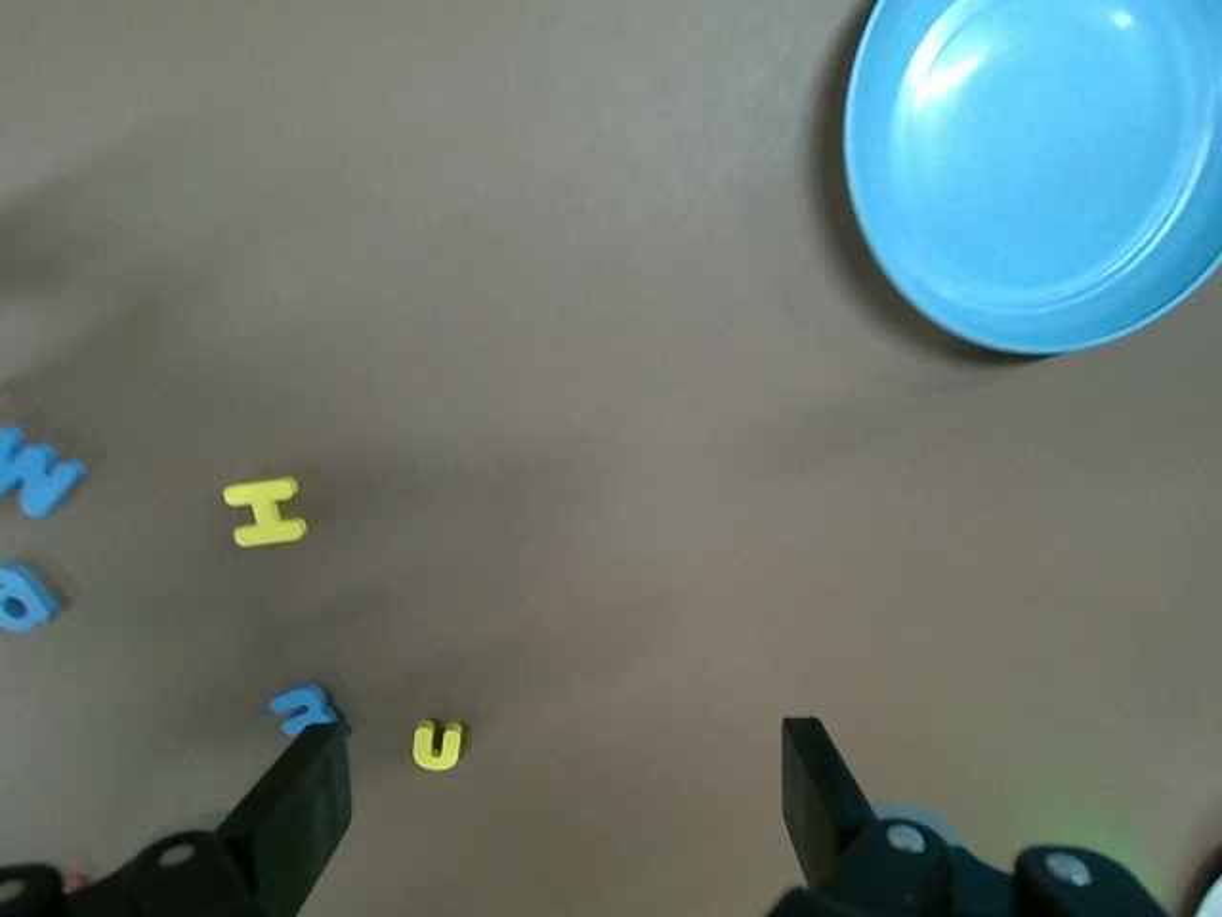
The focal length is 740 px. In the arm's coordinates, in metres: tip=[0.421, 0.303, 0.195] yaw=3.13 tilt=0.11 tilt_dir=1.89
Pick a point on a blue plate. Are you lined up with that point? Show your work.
Blue plate: pixel (1033, 153)
Where the gripper would land: (574, 493)
Offset right in the picture ≈ 0.213 m
Offset up in the picture ≈ 0.155 m
Picture right, in the arm's axes = (cos(yaw), sin(yaw)) = (cos(3.13), sin(3.13)) = (-1.000, 0.012)
Picture up, in the arm's axes = (-sin(yaw), cos(yaw)) = (-0.012, -1.000)
Move = offset right × picture right + offset up × picture up = 0.213 × (-1.000, 0.012) + 0.155 × (-0.012, -1.000) = (-0.215, -0.152) m
Goal = tip + move = (0.421, 0.303) + (-0.215, -0.152) = (0.206, 0.151) m
Length of the move = √((-0.215)² + (-0.152)²) = 0.263 m
Lined up (within 0.02 m)? 0.263 ≥ 0.02, so no
